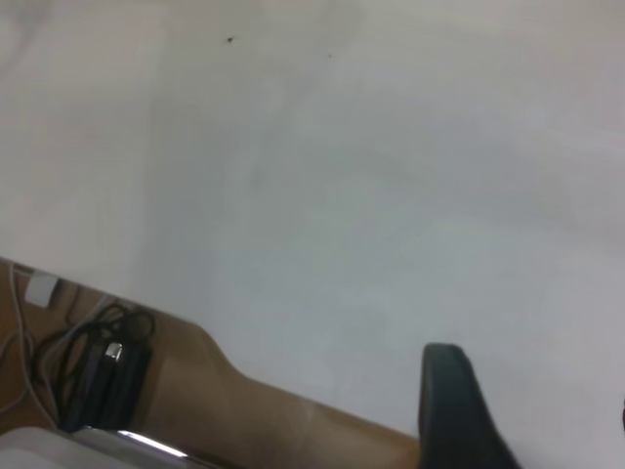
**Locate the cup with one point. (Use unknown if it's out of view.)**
unknown

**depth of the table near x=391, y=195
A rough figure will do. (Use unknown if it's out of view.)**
roughly 18 inches

